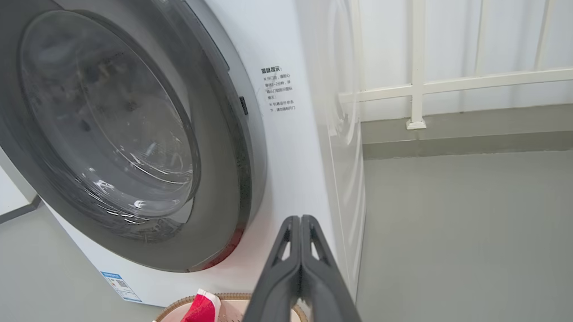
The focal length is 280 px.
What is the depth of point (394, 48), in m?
1.153
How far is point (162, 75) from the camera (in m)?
0.313
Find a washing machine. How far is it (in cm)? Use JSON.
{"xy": [197, 59], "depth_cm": 27.3}
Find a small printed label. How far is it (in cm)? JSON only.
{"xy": [277, 78], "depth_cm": 30.4}
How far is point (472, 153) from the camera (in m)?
1.094
